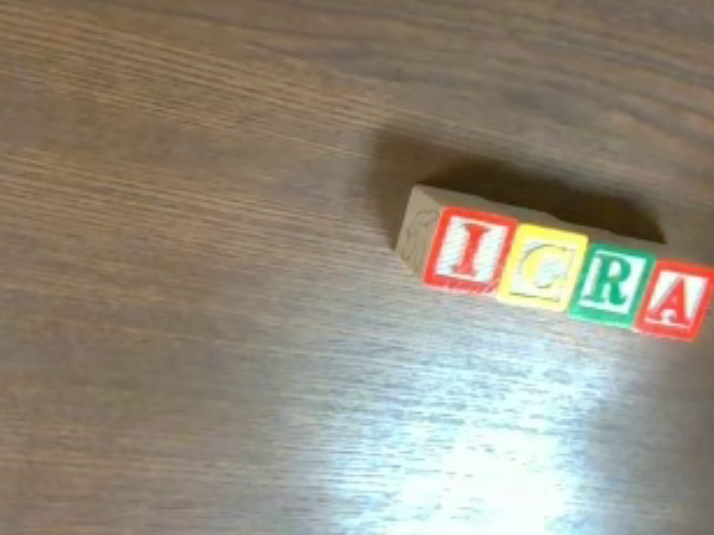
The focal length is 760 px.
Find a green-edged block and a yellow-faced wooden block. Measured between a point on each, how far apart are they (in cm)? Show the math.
Green-edged block: pixel (617, 266), depth ≈ 28.2 cm
Yellow-faced wooden block: pixel (545, 254), depth ≈ 27.3 cm
Offset in the image plane ≈ 3.0 cm
Depth offset = 28.2 - 27.3 = 0.9 cm
Straight-line distance = sqrt(offset in the image plane^2 + depth offset^2) = sqrt(3.0^2 + 0.9^2) = 3.1 cm
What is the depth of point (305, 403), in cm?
29.9
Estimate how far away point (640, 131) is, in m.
0.31
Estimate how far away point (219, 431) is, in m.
0.29
